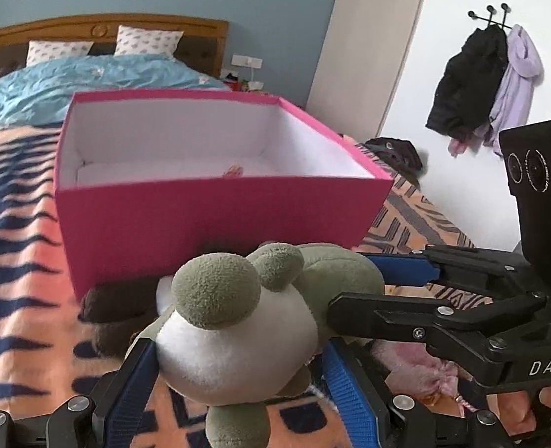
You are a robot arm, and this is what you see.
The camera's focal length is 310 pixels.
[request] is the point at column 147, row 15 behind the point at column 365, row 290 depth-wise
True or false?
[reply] True
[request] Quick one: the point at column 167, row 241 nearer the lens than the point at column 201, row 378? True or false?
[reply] False
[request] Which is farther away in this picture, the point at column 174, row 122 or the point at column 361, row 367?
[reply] The point at column 174, row 122
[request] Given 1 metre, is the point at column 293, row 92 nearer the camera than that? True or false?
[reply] False
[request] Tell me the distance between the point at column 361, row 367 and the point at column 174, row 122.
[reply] 0.371 metres
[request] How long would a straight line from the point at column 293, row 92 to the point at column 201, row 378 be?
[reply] 2.587 metres
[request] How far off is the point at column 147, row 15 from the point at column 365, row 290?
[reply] 2.186 metres
